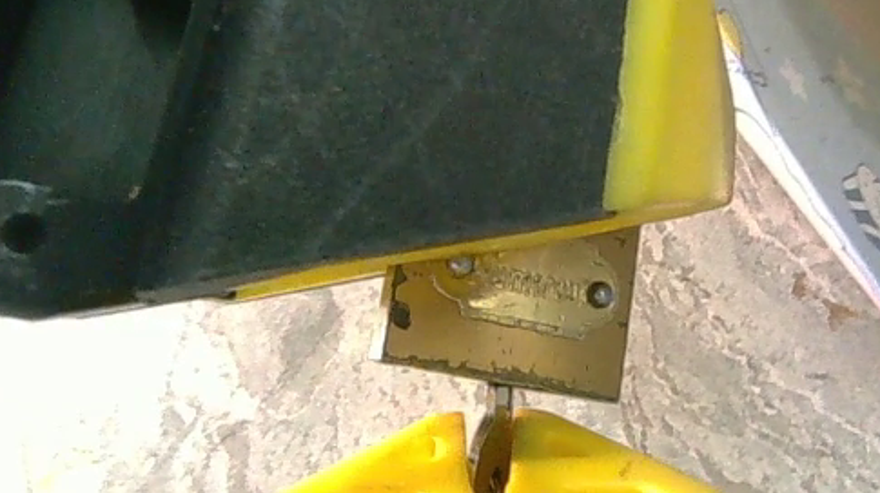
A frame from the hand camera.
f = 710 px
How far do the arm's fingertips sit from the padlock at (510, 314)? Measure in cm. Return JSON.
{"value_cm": 2.4}

